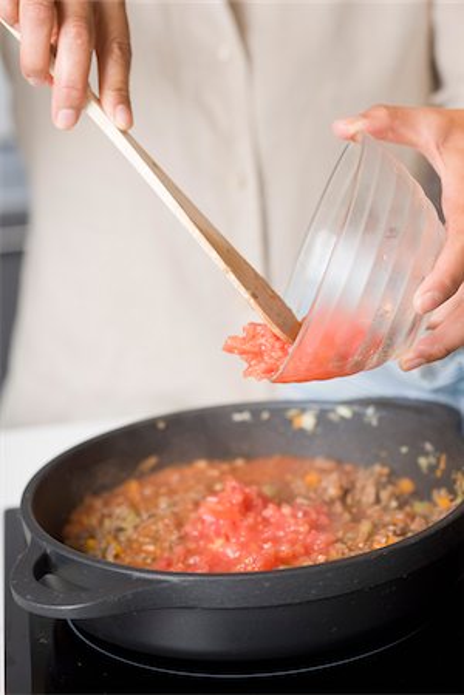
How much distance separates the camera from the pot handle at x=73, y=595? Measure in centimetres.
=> 92.6 centimetres
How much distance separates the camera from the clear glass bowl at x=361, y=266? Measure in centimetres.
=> 93.9 centimetres
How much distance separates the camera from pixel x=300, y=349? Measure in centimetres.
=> 92.9 centimetres
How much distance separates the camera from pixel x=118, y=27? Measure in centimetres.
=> 111.3 centimetres
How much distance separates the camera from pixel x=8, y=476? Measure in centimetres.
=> 126.8 centimetres
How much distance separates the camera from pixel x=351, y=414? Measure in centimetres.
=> 116.6 centimetres
